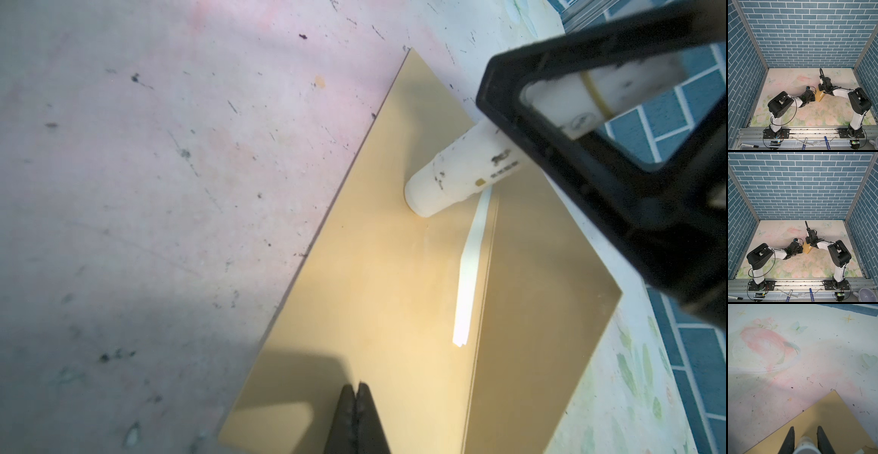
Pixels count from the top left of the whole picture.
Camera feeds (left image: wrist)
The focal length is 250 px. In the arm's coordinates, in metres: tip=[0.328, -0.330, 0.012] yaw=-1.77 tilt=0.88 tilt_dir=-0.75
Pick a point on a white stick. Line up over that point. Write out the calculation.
White stick: pixel (452, 181)
Going straight down, the gripper lands at: (342, 392)
Error right in the picture ~ 0.042 m
Error up in the picture ~ 0.084 m
Picture right, in the arm's axes = (cos(yaw), sin(yaw)) = (cos(-1.77), sin(-1.77)) = (-0.198, -0.980)
Picture up, in the arm's axes = (-sin(yaw), cos(yaw)) = (0.980, -0.198)
Move = error right * picture right + error up * picture up = 0.042 * (-0.198, -0.980) + 0.084 * (0.980, -0.198) = (0.074, -0.058) m
Goal = tip + move = (0.328, -0.330) + (0.074, -0.058) = (0.402, -0.388) m
Length of the move = sqrt(0.074**2 + (-0.058)**2) = 0.094 m
Lined up already (within 0.02 m)? 0.094 >= 0.02, so no
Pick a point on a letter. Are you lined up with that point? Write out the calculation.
Letter: pixel (469, 276)
Going straight down, the gripper lands at: (342, 392)
Error right in the picture ~ 0.087 m
Error up in the picture ~ 0.048 m
Picture right, in the arm's axes = (cos(yaw), sin(yaw)) = (cos(-1.77), sin(-1.77)) = (-0.198, -0.980)
Picture up, in the arm's axes = (-sin(yaw), cos(yaw)) = (0.980, -0.198)
Move = error right * picture right + error up * picture up = 0.087 * (-0.198, -0.980) + 0.048 * (0.980, -0.198) = (0.030, -0.095) m
Goal = tip + move = (0.328, -0.330) + (0.030, -0.095) = (0.358, -0.425) m
Length of the move = sqrt(0.030**2 + (-0.095)**2) = 0.100 m
Lined up (within 0.02 m)? 0.100 >= 0.02, so no
